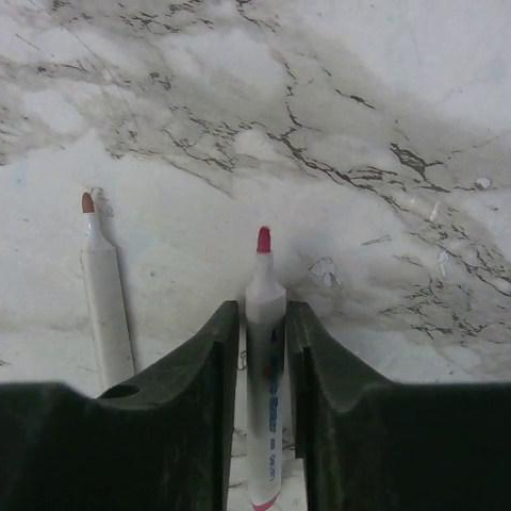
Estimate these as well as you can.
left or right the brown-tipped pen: left
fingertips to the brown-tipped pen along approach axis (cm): 3
